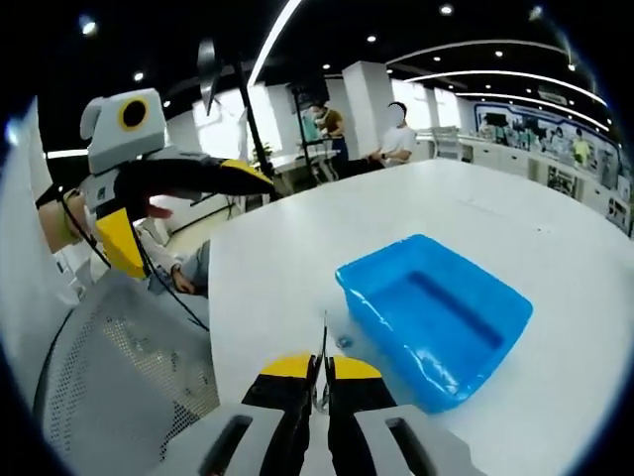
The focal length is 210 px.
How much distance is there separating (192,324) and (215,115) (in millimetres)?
4488

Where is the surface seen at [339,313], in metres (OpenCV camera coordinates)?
(0.022, 0.068, 0.231)

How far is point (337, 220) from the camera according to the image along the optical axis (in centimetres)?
45.0

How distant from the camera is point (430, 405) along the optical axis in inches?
4.27

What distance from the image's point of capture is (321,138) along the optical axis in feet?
5.63

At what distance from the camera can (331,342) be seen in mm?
199

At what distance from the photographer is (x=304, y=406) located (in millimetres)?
59

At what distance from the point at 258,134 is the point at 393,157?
4.923ft

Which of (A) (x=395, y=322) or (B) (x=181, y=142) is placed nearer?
(A) (x=395, y=322)

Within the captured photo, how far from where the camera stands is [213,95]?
58.1 centimetres

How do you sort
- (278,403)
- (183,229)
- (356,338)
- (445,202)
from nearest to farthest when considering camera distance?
(278,403)
(356,338)
(445,202)
(183,229)

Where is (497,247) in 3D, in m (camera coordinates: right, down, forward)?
(0.291, -0.010, 0.251)

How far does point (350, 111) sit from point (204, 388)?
5.11 meters

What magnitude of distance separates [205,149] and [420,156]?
12.763ft

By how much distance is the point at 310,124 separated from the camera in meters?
1.65

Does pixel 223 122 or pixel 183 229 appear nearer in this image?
pixel 223 122

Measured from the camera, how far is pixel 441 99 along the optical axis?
4071 mm

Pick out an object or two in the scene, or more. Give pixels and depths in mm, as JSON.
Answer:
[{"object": "washer", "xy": [344, 340], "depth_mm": 198}]
